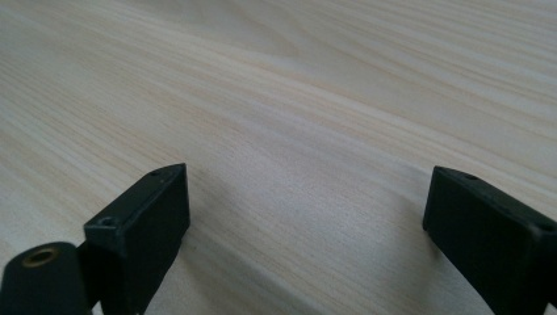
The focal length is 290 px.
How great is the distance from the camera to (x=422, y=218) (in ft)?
0.34

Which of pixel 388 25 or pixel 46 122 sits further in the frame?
pixel 388 25

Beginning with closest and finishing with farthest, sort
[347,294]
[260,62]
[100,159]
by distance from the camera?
[347,294] < [100,159] < [260,62]

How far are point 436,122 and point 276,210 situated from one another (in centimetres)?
8.0

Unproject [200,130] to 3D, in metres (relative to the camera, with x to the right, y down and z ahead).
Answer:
(-0.033, -0.011, 0.121)

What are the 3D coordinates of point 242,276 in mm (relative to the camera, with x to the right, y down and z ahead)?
(-12, 40, 95)

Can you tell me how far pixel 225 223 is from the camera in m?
0.10

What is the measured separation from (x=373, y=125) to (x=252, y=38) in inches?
3.03

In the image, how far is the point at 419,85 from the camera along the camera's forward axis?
0.436ft

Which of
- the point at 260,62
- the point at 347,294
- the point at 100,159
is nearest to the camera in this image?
the point at 347,294

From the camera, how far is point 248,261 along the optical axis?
0.318 ft

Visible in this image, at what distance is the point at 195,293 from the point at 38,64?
137mm

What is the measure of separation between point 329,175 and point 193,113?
0.06 m

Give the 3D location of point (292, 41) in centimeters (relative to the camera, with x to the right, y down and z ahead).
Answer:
(0.7, -6.0, 14.8)

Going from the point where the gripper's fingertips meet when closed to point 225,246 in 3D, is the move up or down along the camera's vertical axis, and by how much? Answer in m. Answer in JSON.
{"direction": "down", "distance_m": 0.024}

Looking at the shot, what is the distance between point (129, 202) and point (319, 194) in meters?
0.07

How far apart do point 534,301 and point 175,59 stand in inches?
6.04

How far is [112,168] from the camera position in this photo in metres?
0.11

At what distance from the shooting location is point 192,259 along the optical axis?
0.10 m

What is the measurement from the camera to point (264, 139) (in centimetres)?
11.9

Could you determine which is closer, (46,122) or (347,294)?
(347,294)

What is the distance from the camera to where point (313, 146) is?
0.386 feet

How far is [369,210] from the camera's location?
105mm

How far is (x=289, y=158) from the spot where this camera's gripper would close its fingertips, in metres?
0.008

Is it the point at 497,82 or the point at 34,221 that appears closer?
the point at 34,221

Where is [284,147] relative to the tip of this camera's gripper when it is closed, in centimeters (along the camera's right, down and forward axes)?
(-0.6, -1.0, 0.5)

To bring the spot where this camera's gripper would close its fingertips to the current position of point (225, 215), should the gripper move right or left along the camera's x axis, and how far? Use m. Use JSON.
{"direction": "left", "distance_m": 0.028}
